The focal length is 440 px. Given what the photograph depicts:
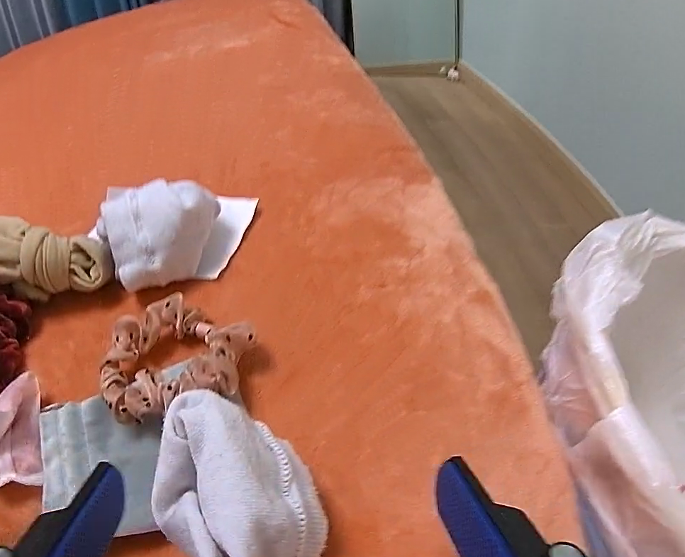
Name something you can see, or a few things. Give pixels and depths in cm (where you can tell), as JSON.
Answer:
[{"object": "paper slip", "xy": [231, 232], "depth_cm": 26.8}, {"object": "pink dotted scrunchie", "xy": [174, 364]}, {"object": "white sock", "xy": [237, 499], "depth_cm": 10.4}]

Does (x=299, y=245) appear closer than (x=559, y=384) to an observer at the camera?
No

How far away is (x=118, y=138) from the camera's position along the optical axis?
0.395 metres

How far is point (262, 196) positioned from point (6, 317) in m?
0.186

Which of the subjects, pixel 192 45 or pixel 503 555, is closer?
pixel 503 555

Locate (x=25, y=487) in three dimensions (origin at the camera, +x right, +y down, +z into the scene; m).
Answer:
(-0.149, 0.094, 0.150)

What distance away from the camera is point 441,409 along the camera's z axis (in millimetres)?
188

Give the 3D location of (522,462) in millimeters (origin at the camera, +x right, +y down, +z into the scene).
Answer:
(82, 77, 171)

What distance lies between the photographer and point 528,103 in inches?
56.12

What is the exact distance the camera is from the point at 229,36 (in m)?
0.655

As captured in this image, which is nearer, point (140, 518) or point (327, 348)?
point (140, 518)

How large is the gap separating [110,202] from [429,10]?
79.33 inches

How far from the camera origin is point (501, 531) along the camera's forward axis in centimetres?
7.9

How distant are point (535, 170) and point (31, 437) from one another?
1447 millimetres

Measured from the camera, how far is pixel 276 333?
0.709ft

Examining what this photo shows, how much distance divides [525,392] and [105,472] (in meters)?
0.186

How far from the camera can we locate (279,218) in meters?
0.282

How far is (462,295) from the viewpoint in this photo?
244 millimetres
